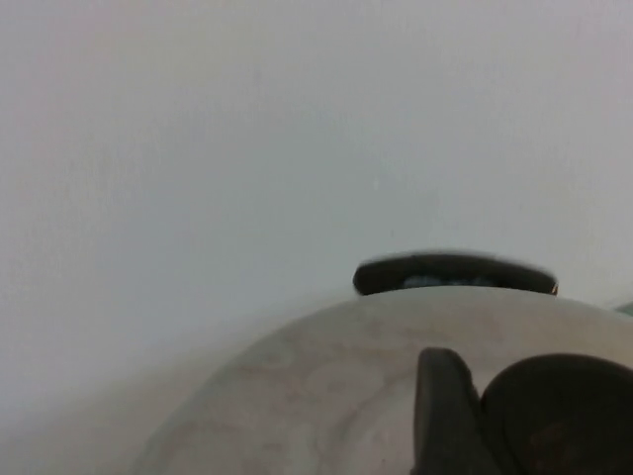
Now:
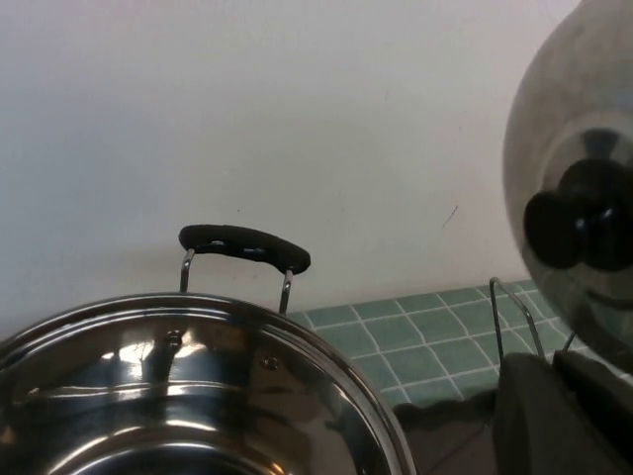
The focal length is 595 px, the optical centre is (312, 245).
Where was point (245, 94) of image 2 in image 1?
[398, 59]
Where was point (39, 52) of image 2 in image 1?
[139, 42]
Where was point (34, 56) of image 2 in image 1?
[134, 49]
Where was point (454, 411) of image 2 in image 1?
out of view
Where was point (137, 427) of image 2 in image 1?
out of view
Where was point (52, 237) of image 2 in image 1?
[180, 290]
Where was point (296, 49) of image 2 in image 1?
out of view
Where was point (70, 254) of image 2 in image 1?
[203, 308]
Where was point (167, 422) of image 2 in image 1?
out of view
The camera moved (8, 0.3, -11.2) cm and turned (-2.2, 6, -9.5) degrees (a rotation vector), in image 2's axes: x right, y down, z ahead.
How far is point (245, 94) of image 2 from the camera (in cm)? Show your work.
In image 1: (398, 59)
Lens distortion: small
With the camera's turn undone = (398, 59) rotated by (2.2, -6, 9.5) degrees = (367, 48)
Shift in x = 367 - 245 = 122 px
Pixels from centre = 367 - 312 = 55 px
Depth = (focal length · move right - pixels from centre · move ahead) / shift = (595 · 8 - 55 · (-11.2)) / 122 = (4760 - (-616)) / 122 = 5376 / 122 = 44.1 cm
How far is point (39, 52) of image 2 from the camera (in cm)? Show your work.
In image 1: (139, 42)
Lens distortion: small
With the camera's turn undone = (139, 42) rotated by (2.2, -6, 9.5) degrees = (106, -24)
Shift in y = -24 - 52 = -76 px
Pixels from centre = -24 - 245 = -269 px
Depth = (focal length · move down - pixels from centre · move ahead) / shift = (595 · 0.3 - (-269) · (-11.2)) / (-76) = (178.5 - 3012.8) / (-76) = -2834.3 / (-76) = 37.3 cm
